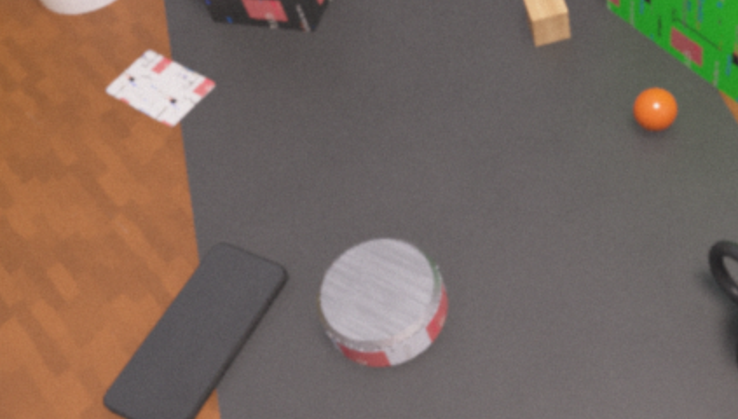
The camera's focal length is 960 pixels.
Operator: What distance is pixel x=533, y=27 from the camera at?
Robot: ~30.1 inches
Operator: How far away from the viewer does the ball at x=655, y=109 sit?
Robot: ~26.8 inches
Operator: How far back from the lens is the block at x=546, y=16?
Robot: ~29.8 inches
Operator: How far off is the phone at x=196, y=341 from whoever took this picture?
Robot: ~27.2 inches
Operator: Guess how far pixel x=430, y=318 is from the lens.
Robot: ~24.8 inches
